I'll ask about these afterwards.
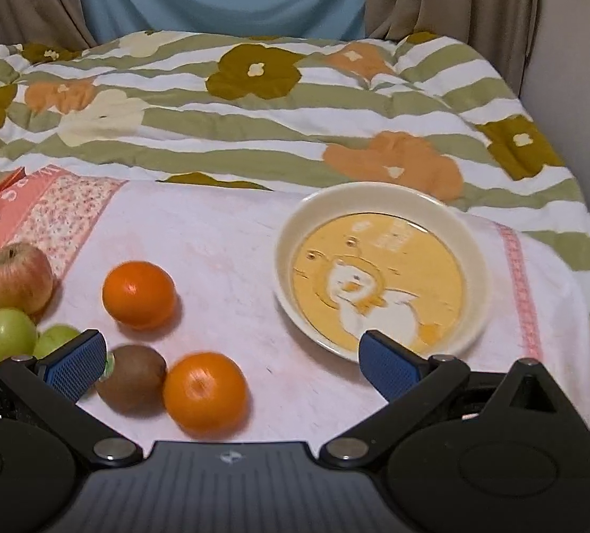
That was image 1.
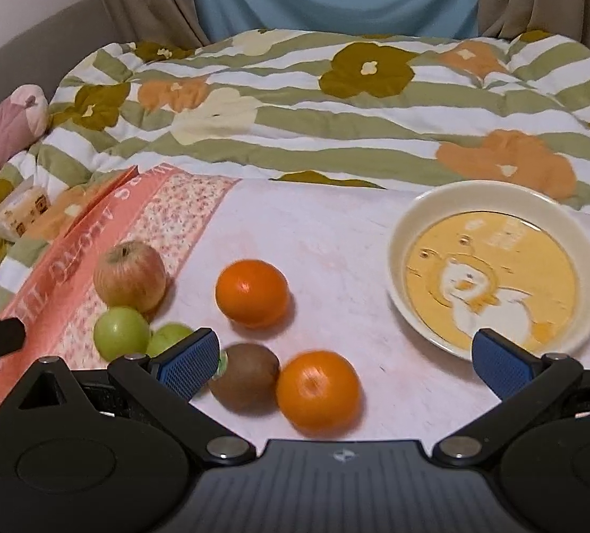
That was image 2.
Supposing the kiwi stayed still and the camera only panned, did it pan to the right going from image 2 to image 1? yes
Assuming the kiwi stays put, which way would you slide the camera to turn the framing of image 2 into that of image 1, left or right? right
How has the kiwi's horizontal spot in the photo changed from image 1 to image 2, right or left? right
